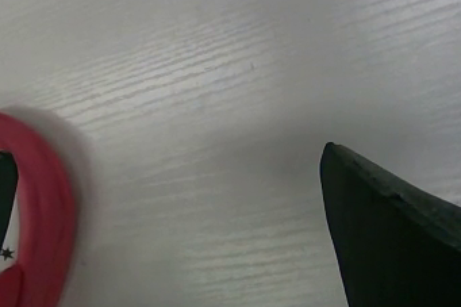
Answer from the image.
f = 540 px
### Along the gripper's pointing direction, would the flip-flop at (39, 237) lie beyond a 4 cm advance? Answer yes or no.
No.

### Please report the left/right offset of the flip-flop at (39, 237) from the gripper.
6.0 cm left.

